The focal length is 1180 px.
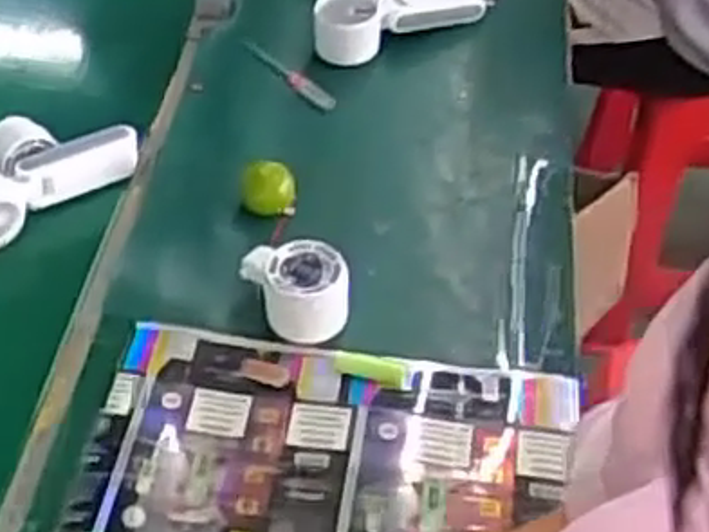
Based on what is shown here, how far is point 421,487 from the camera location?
75.4cm

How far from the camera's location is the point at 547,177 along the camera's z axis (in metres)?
0.95

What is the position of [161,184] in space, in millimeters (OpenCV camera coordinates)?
(-155, -65, 938)

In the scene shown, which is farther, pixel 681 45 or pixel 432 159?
pixel 681 45

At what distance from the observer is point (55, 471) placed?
74.8cm

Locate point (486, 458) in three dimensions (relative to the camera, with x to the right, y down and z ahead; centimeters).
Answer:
(8.2, 12.1, 76.9)

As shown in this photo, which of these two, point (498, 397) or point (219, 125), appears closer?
point (498, 397)

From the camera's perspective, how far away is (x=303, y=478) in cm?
75.8

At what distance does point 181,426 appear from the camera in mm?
777

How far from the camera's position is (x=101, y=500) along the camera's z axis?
73.6 centimetres

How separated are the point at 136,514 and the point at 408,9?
534 millimetres

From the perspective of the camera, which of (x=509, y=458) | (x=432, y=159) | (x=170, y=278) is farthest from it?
(x=432, y=159)

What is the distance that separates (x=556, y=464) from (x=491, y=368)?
82 mm

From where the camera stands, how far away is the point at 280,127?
3.226 feet

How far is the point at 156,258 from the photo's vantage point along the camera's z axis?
0.89 m

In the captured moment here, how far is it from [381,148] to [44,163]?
0.27m

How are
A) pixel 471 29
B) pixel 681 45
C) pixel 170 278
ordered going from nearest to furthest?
1. pixel 170 278
2. pixel 471 29
3. pixel 681 45

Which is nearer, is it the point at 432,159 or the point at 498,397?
the point at 498,397

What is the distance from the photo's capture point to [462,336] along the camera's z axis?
2.758ft

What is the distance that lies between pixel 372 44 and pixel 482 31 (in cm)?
11.4

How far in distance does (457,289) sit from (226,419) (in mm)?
197

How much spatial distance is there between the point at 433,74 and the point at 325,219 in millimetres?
216

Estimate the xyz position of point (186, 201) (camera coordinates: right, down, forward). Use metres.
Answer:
(-0.132, -0.051, 0.923)
